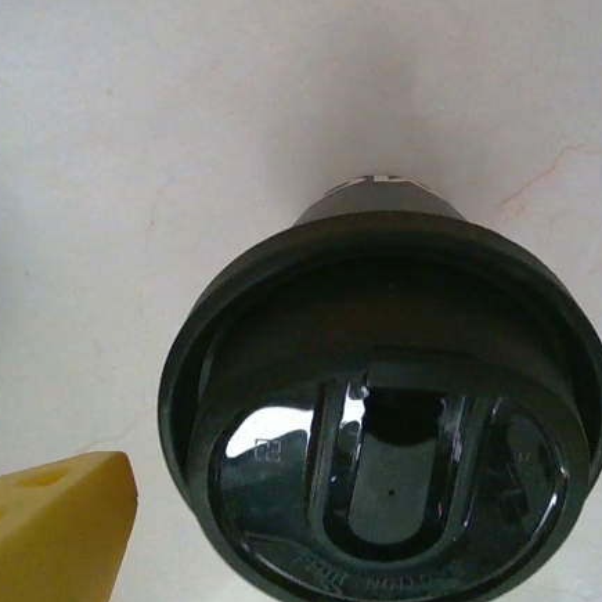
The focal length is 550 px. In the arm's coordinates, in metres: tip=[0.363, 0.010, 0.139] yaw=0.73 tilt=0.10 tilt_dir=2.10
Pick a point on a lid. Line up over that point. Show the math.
Lid: pixel (385, 454)
Spot straight below the gripper: (383, 480)
Gap right in the image: about 0.001 m
Gap up in the image: about 0.007 m
Image right, in the arm's axes = (cos(yaw), sin(yaw)) = (cos(0.73), sin(0.73)) = (0.745, 0.667)
Image up, in the arm's axes = (-sin(yaw), cos(yaw)) = (-0.667, 0.745)
Move = gap right * image right + gap up * image up = 0.001 * (0.745, 0.667) + 0.007 * (-0.667, 0.745) = (-0.004, 0.006) m
New position = tip + move = (0.363, 0.010) + (-0.004, 0.006) = (0.359, 0.016) m
Length of the move = sqrt((-0.004)^2 + 0.006^2) = 0.007 m
Lined up already (within 0.02 m)? 0.007 < 0.02, so yes
